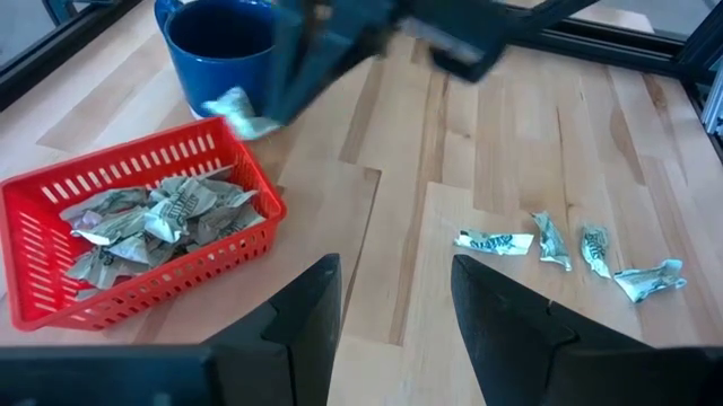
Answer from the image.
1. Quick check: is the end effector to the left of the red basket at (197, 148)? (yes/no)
No
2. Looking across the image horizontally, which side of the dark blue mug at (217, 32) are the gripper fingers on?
Right
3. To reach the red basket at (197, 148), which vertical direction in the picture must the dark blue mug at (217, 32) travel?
Down
